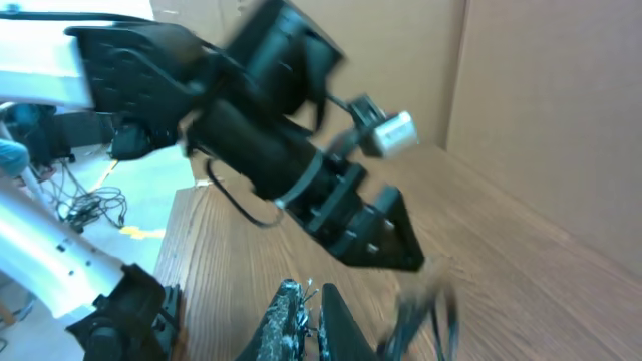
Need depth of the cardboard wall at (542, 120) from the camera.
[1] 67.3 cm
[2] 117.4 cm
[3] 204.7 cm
[1]
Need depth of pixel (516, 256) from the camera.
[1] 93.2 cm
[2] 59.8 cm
[2]
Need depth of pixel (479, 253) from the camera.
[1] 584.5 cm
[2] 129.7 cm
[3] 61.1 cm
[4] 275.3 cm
[3]
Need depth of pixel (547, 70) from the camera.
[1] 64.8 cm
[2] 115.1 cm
[1]
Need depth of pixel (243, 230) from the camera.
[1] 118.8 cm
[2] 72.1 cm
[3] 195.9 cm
[2]
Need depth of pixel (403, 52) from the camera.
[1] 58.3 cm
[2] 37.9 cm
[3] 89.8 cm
[3]
